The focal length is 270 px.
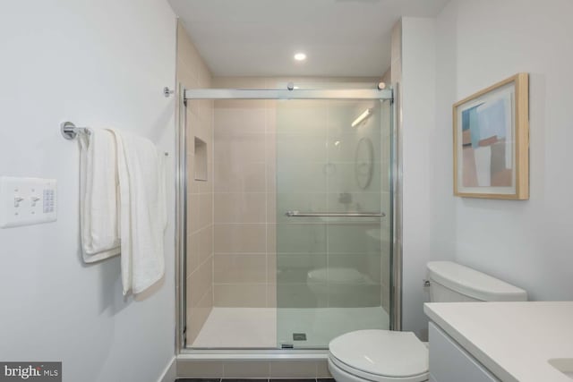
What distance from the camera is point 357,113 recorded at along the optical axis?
194cm

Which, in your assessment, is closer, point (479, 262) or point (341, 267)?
point (479, 262)

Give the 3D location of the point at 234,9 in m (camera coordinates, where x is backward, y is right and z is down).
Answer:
(-1.66, -0.32, -1.13)

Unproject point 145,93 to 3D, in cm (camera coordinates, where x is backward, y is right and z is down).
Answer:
(-134, -71, -49)

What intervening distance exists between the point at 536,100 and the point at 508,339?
0.93m

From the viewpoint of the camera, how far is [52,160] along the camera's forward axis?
2.60 feet

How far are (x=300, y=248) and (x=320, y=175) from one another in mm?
567

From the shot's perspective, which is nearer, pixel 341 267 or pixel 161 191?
pixel 161 191

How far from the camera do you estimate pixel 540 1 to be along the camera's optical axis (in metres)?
1.03

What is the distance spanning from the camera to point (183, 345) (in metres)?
1.78

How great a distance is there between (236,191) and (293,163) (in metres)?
0.77

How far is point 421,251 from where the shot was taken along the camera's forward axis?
1745 mm

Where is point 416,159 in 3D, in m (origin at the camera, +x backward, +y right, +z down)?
(-1.75, 0.85, -0.21)

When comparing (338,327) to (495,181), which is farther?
(338,327)

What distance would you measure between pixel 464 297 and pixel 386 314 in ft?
2.59

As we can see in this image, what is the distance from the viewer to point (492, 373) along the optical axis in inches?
22.9

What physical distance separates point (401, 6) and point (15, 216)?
6.75 feet

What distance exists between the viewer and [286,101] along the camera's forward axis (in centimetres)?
196

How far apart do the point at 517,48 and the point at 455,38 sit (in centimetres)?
49

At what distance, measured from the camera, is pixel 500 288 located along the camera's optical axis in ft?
3.61

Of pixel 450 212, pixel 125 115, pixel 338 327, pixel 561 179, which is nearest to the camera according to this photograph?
pixel 561 179

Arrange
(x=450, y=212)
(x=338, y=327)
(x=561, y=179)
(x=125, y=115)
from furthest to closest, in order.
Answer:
1. (x=338, y=327)
2. (x=450, y=212)
3. (x=125, y=115)
4. (x=561, y=179)

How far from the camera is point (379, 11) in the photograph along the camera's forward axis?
1667 mm
